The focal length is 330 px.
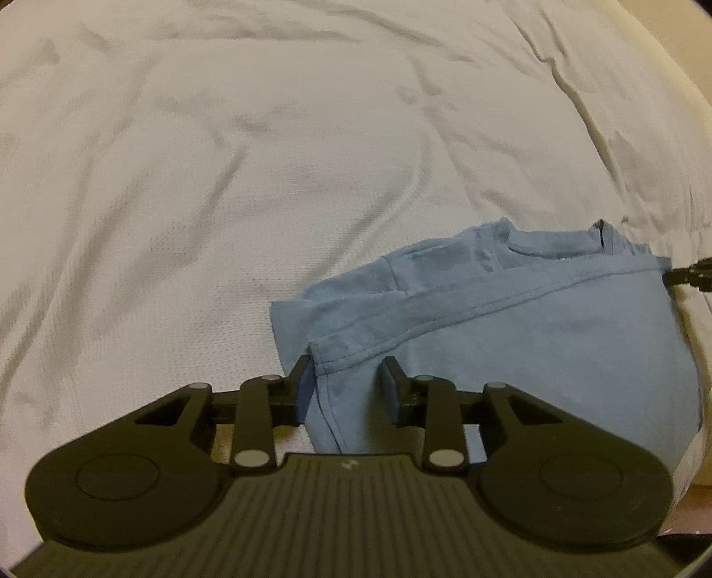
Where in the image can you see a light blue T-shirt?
(534, 338)

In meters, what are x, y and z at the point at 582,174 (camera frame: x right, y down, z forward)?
(0.272, -0.138, 0.308)

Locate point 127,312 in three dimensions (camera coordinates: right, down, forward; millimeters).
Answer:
(-139, 14, 167)

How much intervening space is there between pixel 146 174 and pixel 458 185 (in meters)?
0.239

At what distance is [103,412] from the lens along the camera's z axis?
14.4 centimetres

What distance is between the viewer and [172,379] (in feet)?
0.522

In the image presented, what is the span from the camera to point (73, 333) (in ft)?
0.501

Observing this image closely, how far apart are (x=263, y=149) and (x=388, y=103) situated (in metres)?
0.123

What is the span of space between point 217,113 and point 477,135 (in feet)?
0.769

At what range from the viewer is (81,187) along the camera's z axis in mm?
172

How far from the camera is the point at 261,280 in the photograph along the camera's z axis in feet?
0.617

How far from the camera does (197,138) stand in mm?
207

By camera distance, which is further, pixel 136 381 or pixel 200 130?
pixel 200 130

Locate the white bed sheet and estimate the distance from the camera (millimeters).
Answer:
[223, 178], 202 millimeters

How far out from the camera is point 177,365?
0.532 feet

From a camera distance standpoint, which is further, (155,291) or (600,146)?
(600,146)

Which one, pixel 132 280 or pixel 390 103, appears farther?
pixel 390 103

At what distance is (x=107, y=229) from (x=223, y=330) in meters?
0.111

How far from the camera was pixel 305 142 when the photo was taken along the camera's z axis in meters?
0.227
